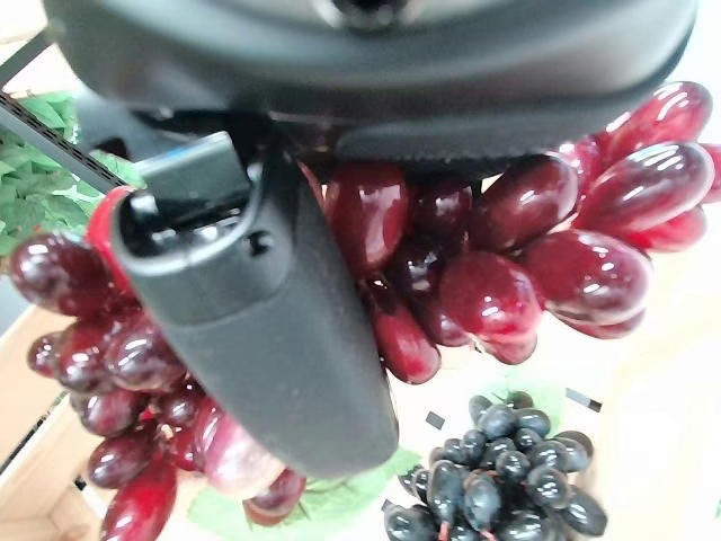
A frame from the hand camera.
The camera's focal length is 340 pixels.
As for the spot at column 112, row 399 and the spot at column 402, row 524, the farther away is the spot at column 402, row 524.
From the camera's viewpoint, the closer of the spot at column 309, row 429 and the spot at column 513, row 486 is the spot at column 309, row 429.
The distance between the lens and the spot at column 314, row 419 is 7.4 cm.
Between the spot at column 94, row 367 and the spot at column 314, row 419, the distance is 6.1 cm.
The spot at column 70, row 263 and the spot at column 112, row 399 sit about 3.8 cm from each other.
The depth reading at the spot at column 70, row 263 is 8.4 cm.
